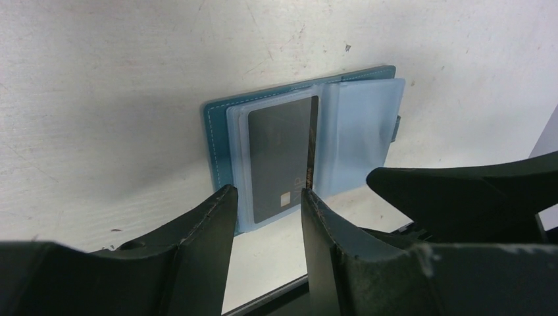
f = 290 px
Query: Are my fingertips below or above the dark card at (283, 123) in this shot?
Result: Below
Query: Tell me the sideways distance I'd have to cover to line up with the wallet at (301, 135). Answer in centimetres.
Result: 2.1cm right
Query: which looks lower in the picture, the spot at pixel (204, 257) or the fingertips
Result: The spot at pixel (204, 257)
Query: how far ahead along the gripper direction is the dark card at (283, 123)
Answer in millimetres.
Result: About 53mm
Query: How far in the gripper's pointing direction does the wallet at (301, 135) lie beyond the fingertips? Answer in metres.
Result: About 0.056m
